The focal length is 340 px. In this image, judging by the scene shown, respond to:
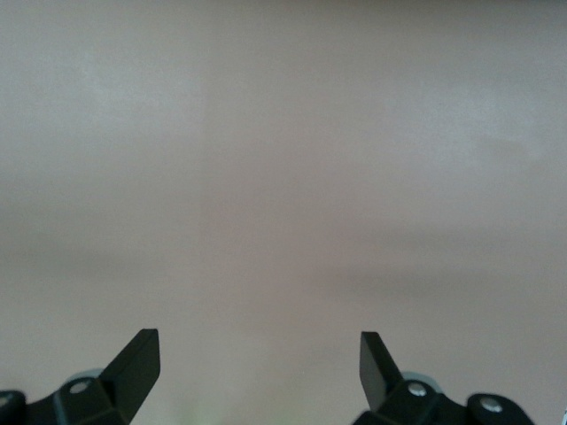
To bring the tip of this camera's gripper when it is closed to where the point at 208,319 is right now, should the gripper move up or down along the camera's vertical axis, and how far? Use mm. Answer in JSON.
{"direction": "down", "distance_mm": 134}

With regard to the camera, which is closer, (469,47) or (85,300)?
(469,47)

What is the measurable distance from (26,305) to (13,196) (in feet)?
0.66

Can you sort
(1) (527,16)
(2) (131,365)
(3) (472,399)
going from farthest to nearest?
(1) (527,16) > (2) (131,365) > (3) (472,399)

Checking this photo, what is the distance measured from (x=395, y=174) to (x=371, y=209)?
2.80 inches

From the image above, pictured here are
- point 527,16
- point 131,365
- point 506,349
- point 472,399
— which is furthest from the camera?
point 506,349

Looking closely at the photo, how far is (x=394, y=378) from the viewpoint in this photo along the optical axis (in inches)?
4.49

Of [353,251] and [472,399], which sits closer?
[472,399]

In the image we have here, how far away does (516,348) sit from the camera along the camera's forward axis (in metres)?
0.66

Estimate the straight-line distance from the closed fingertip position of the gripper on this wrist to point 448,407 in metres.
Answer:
0.09

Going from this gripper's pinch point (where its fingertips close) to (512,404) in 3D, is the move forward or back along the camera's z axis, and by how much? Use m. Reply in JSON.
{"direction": "back", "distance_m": 0.068}

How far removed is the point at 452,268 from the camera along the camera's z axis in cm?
62.2

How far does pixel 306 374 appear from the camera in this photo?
0.66 m

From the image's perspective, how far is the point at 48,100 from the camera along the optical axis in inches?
21.51

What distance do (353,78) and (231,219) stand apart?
12.15 inches

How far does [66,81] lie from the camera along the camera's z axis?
54.1cm

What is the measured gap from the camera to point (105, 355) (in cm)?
63.7

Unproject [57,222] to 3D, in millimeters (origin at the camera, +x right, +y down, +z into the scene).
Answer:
(-394, 15, 585)

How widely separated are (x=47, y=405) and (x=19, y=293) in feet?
2.13

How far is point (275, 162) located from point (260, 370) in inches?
15.53

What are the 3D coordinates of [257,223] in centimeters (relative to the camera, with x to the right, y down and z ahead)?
(-4.9, 1.7, 59.5)

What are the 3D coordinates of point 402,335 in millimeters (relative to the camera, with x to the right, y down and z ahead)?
(221, 229, 645)

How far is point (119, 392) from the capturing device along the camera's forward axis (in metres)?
0.12

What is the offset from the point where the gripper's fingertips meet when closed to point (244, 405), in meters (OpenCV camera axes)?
(-0.069, 0.315, 0.502)

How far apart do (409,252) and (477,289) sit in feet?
0.50

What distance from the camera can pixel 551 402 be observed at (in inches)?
26.85

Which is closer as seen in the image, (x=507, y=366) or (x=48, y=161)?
(x=48, y=161)
